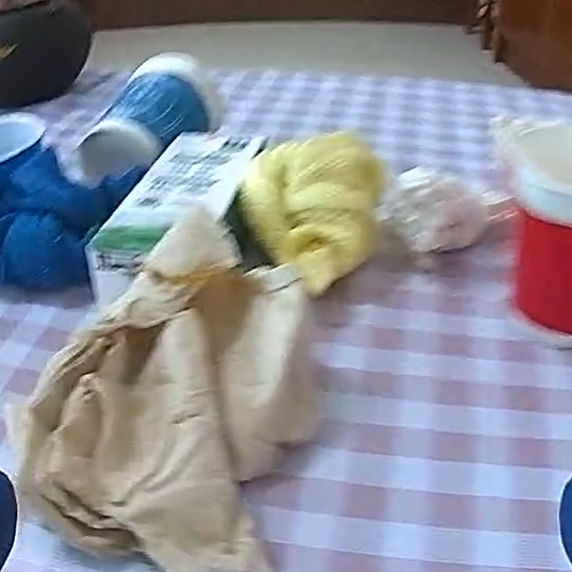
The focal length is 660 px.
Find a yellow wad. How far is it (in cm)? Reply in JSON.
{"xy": [317, 203], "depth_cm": 29.6}
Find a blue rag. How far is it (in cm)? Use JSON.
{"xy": [25, 219], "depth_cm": 29.9}
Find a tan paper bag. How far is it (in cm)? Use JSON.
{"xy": [163, 432], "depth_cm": 20.1}
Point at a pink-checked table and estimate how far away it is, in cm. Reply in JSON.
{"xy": [493, 507], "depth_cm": 20.3}
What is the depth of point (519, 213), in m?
0.252
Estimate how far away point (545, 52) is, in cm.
181.6
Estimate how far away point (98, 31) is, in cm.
257.9
